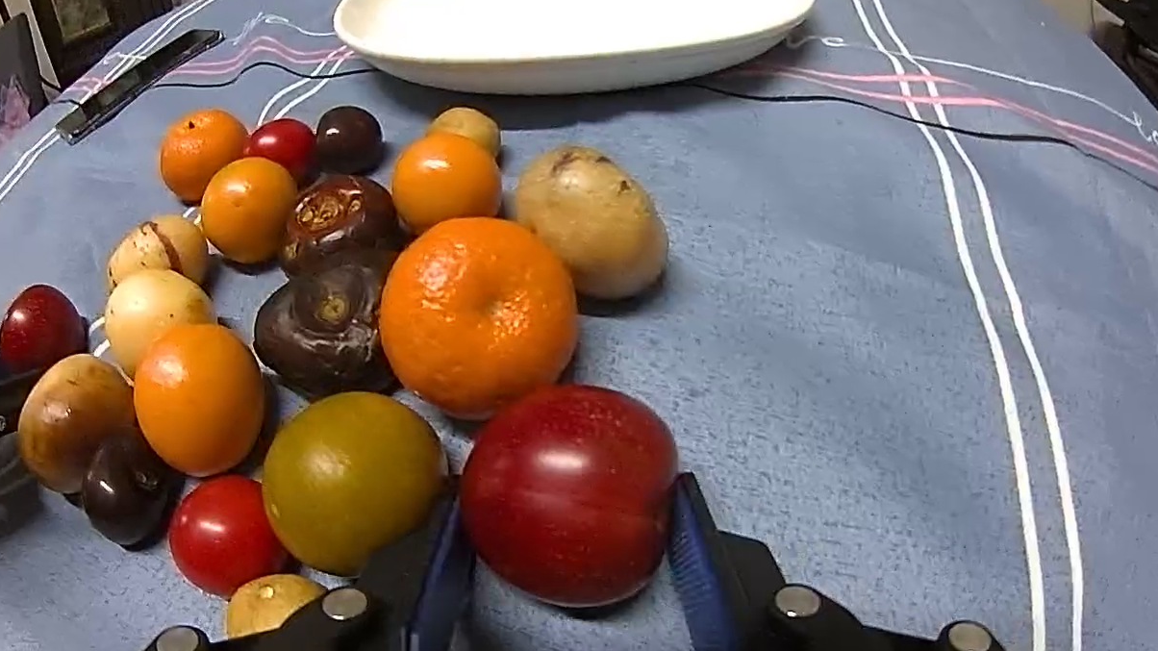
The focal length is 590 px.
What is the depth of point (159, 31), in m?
0.421
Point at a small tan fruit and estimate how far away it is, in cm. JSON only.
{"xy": [573, 197], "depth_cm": 13.7}
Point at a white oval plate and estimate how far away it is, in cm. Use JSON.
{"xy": [573, 6], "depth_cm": 29.7}
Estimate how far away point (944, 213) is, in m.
0.174
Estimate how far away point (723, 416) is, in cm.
13.7
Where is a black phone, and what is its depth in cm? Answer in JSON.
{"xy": [136, 80], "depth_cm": 34.6}
